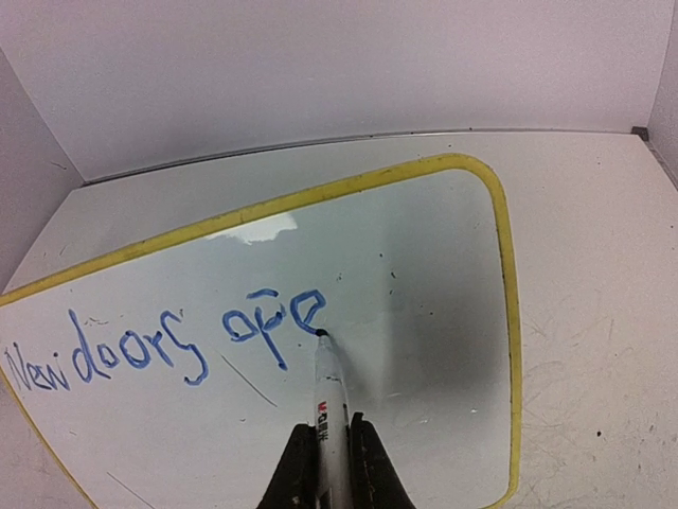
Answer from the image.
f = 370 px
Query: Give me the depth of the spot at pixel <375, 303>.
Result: The depth is 0.139 m.
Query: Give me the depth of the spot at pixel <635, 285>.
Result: The depth is 0.268 m.
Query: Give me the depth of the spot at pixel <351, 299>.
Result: The depth is 0.139 m.
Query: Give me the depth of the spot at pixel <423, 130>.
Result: The depth is 0.532 m.
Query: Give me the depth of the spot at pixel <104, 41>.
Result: The depth is 0.471 m.
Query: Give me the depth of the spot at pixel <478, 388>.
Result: The depth is 0.148 m.
